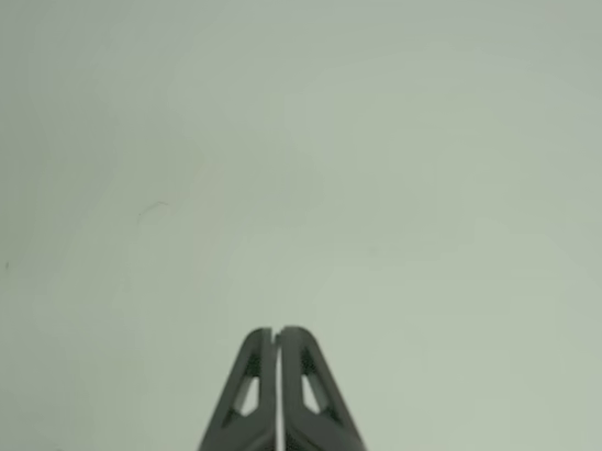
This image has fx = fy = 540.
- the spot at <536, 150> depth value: 579 millimeters
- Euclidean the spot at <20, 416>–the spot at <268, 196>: 448 millimeters
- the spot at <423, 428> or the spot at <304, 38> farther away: the spot at <423, 428>
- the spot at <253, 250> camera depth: 599 millimeters
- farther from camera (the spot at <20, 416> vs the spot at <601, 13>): the spot at <20, 416>
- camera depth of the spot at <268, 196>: 579 millimeters
